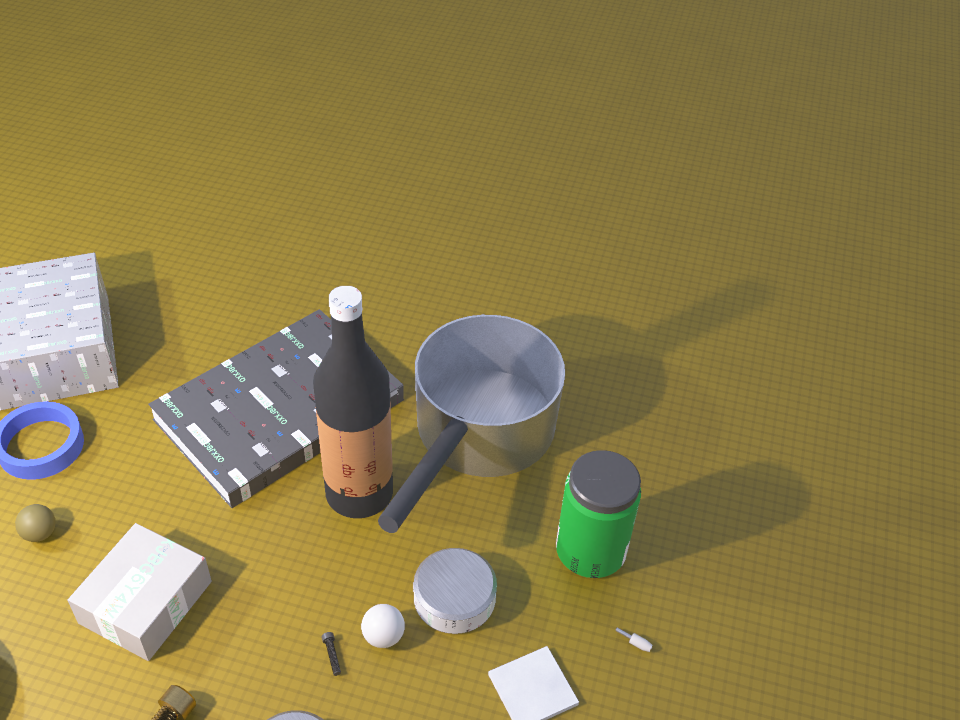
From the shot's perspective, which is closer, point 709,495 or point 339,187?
point 709,495

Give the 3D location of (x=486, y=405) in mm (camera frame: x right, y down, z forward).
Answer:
(8, 55, 1318)

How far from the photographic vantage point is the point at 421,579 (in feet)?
3.658

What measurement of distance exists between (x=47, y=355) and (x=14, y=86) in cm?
69.6

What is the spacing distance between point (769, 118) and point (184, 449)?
1069 millimetres

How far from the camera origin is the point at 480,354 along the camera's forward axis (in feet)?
4.387

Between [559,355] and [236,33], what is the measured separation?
0.972 m

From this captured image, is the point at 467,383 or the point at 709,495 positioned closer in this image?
the point at 709,495

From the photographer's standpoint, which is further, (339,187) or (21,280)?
(339,187)

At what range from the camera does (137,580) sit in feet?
3.569

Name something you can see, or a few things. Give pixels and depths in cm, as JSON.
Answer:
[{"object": "plug", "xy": [636, 640], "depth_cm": 110.5}, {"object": "jar", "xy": [598, 513], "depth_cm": 108.0}]

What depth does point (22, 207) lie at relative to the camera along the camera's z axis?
60.63 inches

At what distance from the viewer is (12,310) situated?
129.1cm

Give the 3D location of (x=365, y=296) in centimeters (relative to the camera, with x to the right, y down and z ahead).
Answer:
(-15.1, -8.4, 144.4)

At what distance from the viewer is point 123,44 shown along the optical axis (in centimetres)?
183.5

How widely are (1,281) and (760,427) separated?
93.3 cm

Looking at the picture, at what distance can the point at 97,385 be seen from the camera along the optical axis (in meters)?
1.307

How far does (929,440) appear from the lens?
4.304ft
